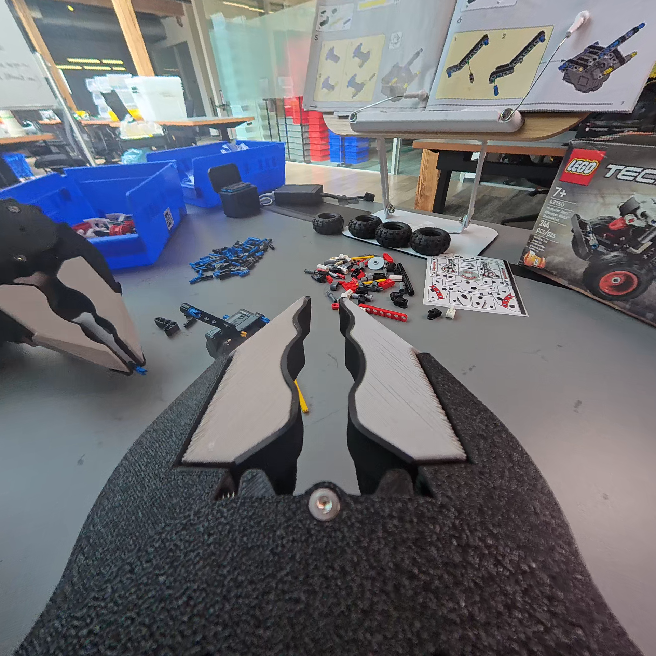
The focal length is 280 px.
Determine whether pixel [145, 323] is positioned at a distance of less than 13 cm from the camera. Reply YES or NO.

NO

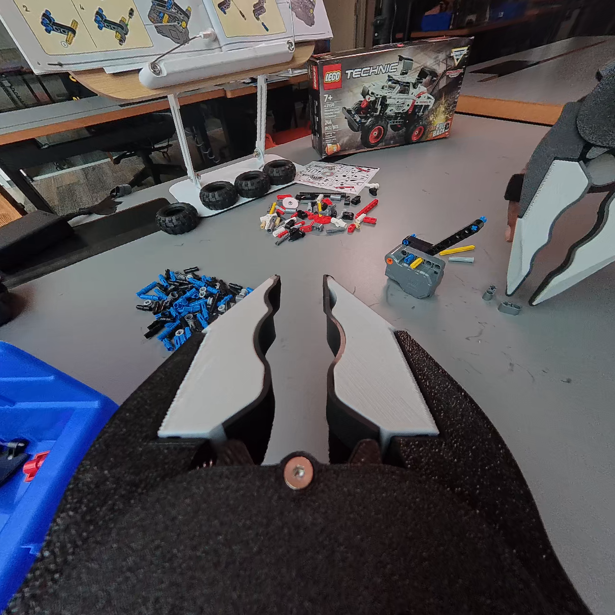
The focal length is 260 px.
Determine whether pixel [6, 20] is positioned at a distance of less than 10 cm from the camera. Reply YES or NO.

NO

